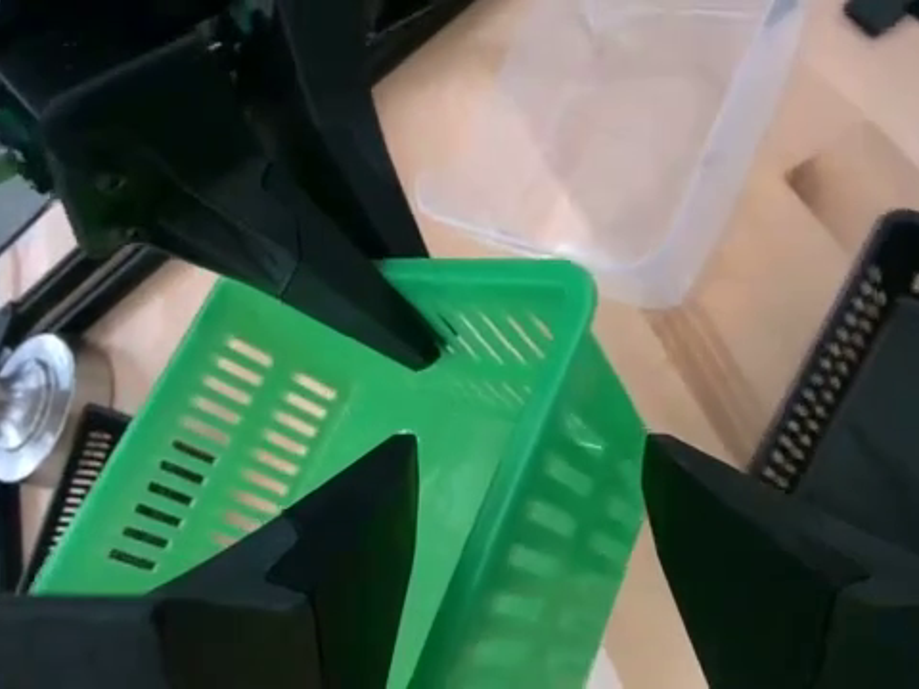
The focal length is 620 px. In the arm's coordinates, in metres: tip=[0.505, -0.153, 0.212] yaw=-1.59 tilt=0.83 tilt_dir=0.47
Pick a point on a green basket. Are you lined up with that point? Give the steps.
Green basket: at (537, 582)
Where the gripper would land if it went straight down: (541, 459)
Gap right in the picture ≈ -0.001 m
Gap up in the picture ≈ -0.020 m
Picture right, in the arm's axes = (cos(yaw), sin(yaw)) = (cos(-1.59), sin(-1.59)) = (-0.019, -1.000)
Picture up, in the arm's axes = (-sin(yaw), cos(yaw)) = (1.000, -0.019)
Move = gap right · picture right + gap up · picture up = -0.001 · (-0.019, -1.000) + (-0.020) · (1.000, -0.019) = (-0.020, 0.001) m
Target = tip + move = (0.505, -0.153) + (-0.020, 0.001) = (0.485, -0.152) m
Length of the move = √((-0.020)² + 0.001²) = 0.02002 m
Lined up (within 0.02 m)? 0.02002 ≥ 0.02, so no
